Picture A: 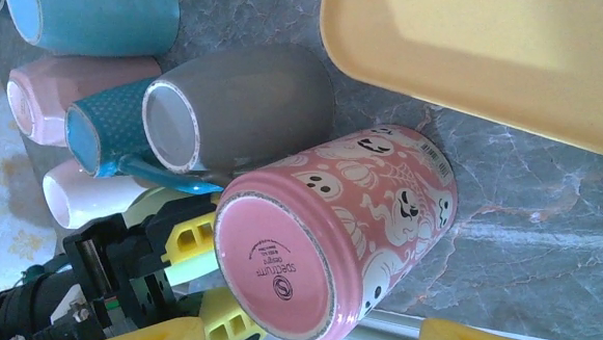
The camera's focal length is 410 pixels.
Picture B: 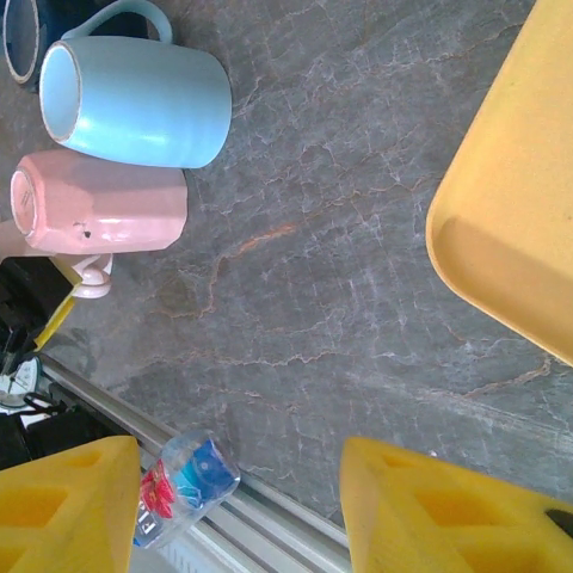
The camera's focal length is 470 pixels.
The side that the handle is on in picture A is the left.
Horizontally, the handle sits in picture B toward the left.
